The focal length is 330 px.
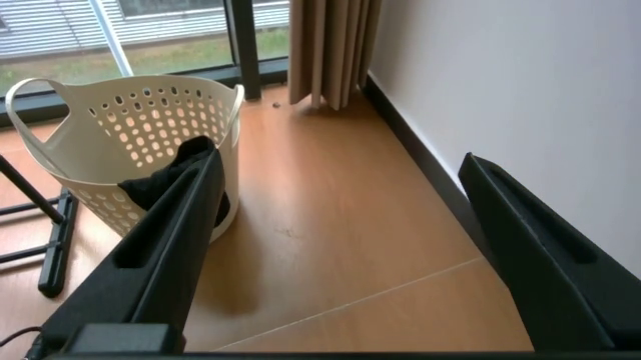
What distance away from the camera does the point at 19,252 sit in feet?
2.515

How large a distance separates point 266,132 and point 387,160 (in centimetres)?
43.4

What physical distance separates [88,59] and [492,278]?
4.718 feet

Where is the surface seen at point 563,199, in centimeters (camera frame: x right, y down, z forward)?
(49.7, 3.8, 64.7)

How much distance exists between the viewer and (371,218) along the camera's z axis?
92.2 cm

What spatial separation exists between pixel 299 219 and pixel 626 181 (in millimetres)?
694

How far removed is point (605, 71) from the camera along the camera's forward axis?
532mm

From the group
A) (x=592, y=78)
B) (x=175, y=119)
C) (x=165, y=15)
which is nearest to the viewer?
(x=592, y=78)

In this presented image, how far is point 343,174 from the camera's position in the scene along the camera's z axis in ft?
3.379

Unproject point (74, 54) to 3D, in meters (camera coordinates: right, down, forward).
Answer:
(-0.830, -0.430, 1.076)

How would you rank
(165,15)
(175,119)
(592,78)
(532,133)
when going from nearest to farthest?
(592,78), (532,133), (175,119), (165,15)

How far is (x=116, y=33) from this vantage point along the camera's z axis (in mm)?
1092

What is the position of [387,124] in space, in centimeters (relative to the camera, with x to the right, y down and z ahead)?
(25.3, -21.0, 119.8)

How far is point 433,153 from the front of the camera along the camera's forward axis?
3.221ft

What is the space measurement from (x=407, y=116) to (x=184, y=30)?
0.853m

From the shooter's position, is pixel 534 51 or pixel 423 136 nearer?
pixel 534 51

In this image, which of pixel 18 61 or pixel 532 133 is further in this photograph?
pixel 18 61

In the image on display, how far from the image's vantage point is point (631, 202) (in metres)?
0.540

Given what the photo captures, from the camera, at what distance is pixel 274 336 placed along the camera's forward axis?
0.700 meters

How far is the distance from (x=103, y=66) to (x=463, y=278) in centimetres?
134.7

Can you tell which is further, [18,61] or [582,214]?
[18,61]

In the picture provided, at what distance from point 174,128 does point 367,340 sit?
2.440ft

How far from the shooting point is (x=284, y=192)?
38.39 inches
